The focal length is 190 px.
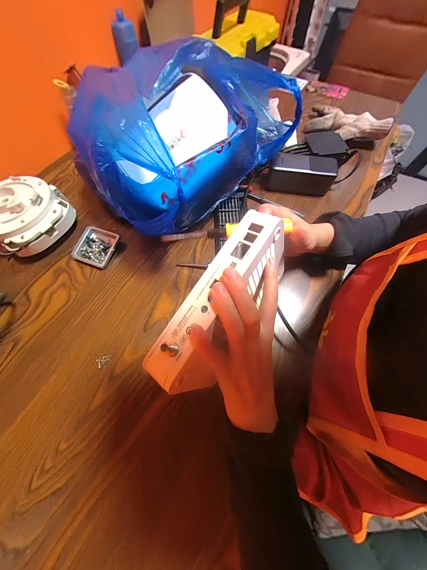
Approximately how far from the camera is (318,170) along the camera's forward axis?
35.1cm

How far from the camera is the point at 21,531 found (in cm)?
20.4

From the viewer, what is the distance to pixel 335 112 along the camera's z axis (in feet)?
1.439

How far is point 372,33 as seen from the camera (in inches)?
23.55

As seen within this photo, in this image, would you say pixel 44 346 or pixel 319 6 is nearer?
pixel 44 346

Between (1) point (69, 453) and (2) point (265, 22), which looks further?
(2) point (265, 22)

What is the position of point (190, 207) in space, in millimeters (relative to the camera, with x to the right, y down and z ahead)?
(-39, -129, 308)

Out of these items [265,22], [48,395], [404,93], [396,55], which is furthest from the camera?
[404,93]

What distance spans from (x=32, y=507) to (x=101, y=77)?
0.568 meters

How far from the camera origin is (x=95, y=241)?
1.151 feet

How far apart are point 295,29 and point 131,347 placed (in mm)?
1309

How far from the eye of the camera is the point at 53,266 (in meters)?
0.340

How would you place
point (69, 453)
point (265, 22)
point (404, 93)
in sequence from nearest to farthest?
point (69, 453), point (265, 22), point (404, 93)

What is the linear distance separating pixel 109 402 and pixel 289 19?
129.1 centimetres

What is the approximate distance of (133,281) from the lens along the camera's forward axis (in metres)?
0.327

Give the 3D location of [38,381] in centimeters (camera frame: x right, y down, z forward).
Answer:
(-25.1, 13.8, 26.6)

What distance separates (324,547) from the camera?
383 mm

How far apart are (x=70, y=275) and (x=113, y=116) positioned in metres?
0.255

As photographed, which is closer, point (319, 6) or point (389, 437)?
point (389, 437)

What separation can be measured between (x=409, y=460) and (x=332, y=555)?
19.60 inches

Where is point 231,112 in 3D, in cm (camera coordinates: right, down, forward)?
(2.8, -26.9, 28.9)

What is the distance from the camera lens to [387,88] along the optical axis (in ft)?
2.429

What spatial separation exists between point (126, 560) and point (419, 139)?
185.9 centimetres
